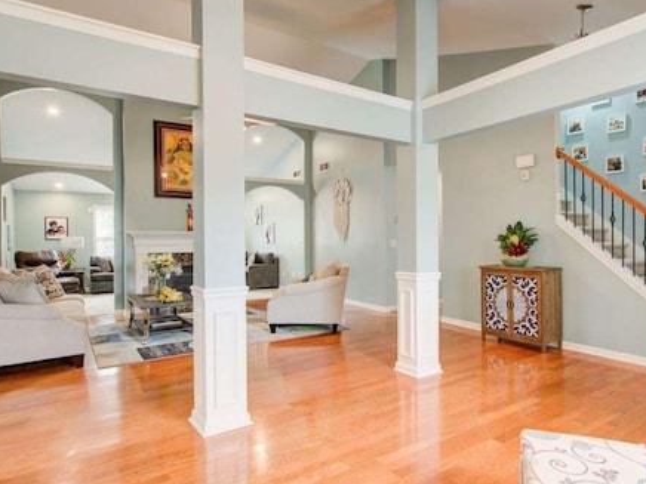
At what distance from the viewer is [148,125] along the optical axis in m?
7.75

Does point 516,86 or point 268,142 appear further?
point 268,142

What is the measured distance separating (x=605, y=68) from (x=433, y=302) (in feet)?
7.47

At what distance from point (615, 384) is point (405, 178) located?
2513 millimetres

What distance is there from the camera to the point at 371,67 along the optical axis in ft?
24.1

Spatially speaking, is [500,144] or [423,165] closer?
[423,165]

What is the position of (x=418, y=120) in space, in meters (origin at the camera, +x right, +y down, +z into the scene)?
(0.87, -1.10, 3.89)

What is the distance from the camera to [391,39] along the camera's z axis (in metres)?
5.11

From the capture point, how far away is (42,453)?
108 inches

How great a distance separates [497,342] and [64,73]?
4.76 meters

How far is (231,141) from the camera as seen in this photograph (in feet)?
9.63

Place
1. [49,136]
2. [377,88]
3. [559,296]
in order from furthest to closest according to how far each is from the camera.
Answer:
[49,136] → [377,88] → [559,296]

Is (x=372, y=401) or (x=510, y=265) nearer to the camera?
(x=372, y=401)

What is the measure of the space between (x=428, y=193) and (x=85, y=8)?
4.31m

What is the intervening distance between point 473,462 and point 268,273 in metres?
8.24

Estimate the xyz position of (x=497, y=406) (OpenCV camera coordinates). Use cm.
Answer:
(130, 122, 320)

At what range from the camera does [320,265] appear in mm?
9087

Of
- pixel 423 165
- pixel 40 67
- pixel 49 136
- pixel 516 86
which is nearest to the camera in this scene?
pixel 40 67

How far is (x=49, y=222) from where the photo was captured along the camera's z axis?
1221 centimetres

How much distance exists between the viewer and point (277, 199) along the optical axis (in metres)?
10.7

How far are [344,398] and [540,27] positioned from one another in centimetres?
423

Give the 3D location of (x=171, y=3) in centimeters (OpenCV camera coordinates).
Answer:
(-166, -263, 491)

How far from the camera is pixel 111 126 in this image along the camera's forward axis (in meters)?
8.56
